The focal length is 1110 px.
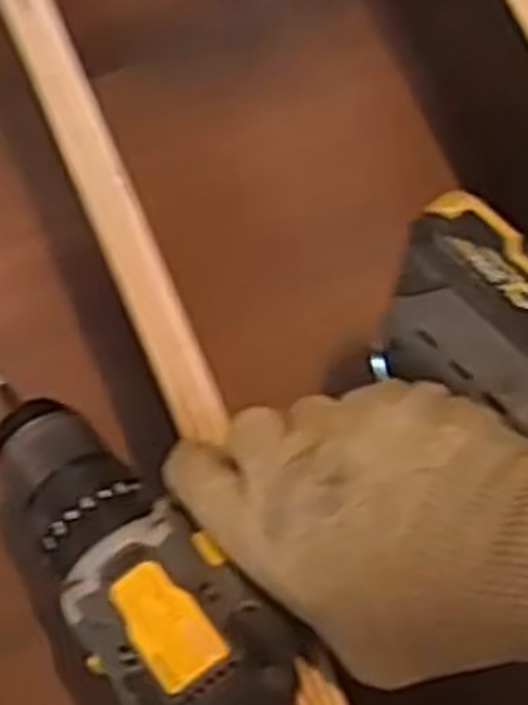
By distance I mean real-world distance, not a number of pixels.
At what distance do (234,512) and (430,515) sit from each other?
0.070 metres

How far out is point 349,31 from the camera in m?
0.643

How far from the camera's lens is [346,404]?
40.0 centimetres

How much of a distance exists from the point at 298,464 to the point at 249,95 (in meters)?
0.344

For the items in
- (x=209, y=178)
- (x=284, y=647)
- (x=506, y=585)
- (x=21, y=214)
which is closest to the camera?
(x=506, y=585)

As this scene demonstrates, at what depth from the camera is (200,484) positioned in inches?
15.71

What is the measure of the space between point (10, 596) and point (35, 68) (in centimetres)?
25.1

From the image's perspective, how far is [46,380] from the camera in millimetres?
580

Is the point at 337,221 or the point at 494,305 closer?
the point at 494,305

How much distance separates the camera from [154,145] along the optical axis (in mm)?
671

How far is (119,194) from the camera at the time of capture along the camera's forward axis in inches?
18.74

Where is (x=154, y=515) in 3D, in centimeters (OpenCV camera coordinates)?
(-4.1, 6.1, 41.0)

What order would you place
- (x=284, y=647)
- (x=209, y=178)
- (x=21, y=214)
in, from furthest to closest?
(x=209, y=178), (x=21, y=214), (x=284, y=647)

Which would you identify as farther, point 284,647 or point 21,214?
point 21,214

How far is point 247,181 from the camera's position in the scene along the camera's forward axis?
0.665m

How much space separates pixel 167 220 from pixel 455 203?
0.911 feet

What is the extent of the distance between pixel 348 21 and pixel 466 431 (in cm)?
34.9

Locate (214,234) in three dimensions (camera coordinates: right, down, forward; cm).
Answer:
(-2.9, -7.0, 66.9)

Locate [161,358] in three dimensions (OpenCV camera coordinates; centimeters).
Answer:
(-4.2, 0.3, 45.5)

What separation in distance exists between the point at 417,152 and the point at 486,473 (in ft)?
1.008

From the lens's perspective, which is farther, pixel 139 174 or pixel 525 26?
pixel 139 174

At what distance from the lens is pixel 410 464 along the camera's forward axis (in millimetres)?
362

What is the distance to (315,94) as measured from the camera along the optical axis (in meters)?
0.651
